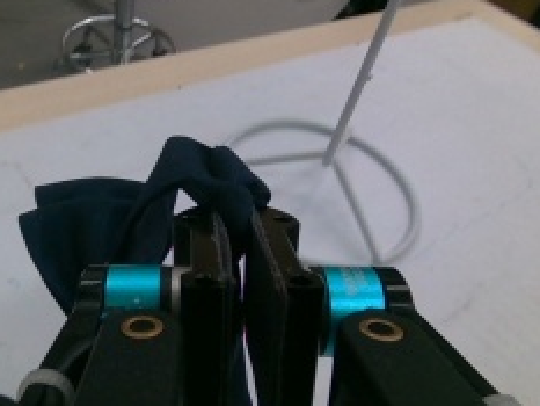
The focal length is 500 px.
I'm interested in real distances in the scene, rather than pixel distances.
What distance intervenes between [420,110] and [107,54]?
116.4 cm

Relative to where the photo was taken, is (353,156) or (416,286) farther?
(353,156)

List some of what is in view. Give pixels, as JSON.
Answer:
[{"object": "dark blue cloth", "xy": [156, 219]}]

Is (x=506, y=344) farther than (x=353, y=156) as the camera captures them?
No

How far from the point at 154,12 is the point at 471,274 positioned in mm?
1744

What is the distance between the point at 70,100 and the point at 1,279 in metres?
0.184

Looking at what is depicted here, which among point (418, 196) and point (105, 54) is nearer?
point (418, 196)

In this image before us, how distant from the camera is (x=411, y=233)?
0.335 m

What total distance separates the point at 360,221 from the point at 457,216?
7.4cm

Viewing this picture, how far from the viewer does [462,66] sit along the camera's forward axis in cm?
52.5

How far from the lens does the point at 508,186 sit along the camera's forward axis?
40.3cm

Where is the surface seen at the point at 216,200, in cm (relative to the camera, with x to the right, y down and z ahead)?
(-0.9, 0.0, 8.7)

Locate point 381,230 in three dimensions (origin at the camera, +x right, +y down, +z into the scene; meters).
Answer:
(0.068, 0.018, 0.334)

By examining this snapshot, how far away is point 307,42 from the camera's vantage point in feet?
1.734

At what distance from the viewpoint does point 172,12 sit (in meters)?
1.846

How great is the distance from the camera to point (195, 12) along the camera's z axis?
6.199 ft

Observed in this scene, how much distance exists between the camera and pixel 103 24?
1439mm

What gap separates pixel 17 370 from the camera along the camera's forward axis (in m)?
0.204
